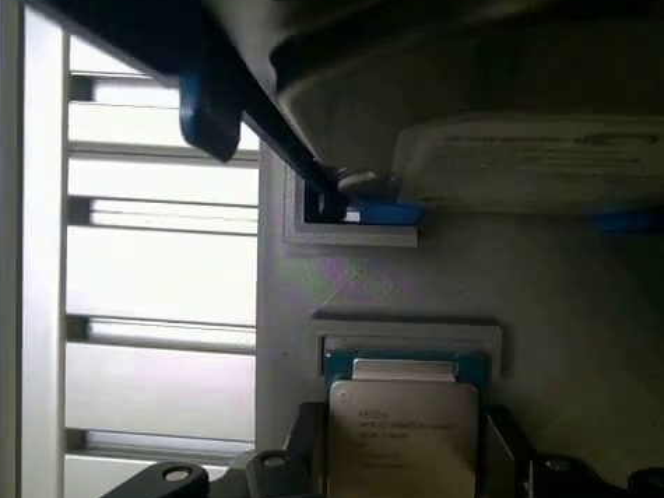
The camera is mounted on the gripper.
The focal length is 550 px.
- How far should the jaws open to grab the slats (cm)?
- 2.9 centimeters
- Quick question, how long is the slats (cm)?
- 6.4 centimeters
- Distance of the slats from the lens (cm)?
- 18.3 centimeters
